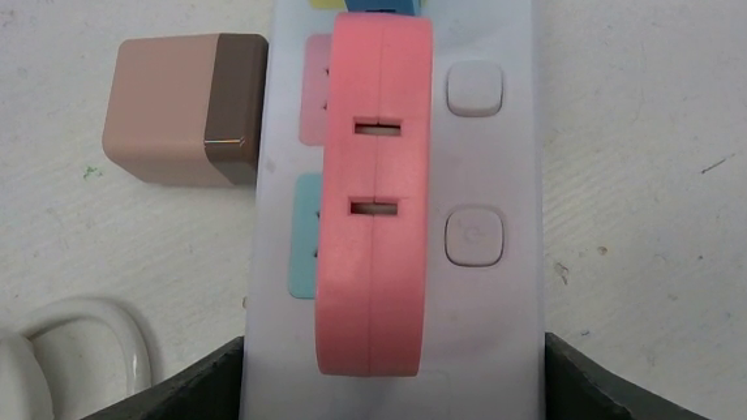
Nudging the tan cube at [183, 108] so it sits nearer the image's vertical centre line means moving it which way, right or left?
Answer:
Right
Seen from the camera, in which direction would pushing the tan cube at [183, 108] sideways first bring it nearer to the power strip at [502, 337]: right or left?
Answer:
Right
